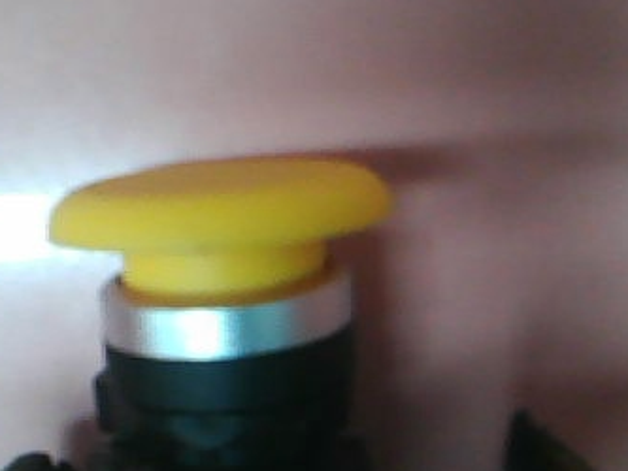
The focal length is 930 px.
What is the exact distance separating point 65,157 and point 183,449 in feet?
0.154

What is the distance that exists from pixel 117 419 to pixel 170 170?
3.1 cm

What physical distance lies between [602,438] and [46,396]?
0.078 m

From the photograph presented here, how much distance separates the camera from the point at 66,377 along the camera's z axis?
129 mm

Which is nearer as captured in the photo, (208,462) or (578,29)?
(208,462)

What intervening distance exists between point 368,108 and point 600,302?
4.1 centimetres

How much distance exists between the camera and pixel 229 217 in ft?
0.299

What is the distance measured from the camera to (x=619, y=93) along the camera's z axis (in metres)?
0.126

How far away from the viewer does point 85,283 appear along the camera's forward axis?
127mm

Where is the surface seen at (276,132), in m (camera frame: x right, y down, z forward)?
(-0.005, -0.014, 0.126)

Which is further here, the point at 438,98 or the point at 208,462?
the point at 438,98

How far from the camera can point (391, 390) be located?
0.130 m

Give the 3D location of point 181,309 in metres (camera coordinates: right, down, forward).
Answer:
(-0.014, 0.008, 0.095)

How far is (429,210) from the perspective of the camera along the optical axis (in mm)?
127

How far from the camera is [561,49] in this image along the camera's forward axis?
0.125 metres

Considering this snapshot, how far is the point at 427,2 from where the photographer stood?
0.409ft

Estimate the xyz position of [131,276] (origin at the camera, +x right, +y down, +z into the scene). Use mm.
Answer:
(-20, 4, 100)

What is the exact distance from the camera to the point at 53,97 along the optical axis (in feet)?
0.412

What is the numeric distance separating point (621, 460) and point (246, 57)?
2.98 inches

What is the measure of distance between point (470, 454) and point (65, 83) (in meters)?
0.076

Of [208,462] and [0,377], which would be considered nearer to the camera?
[208,462]
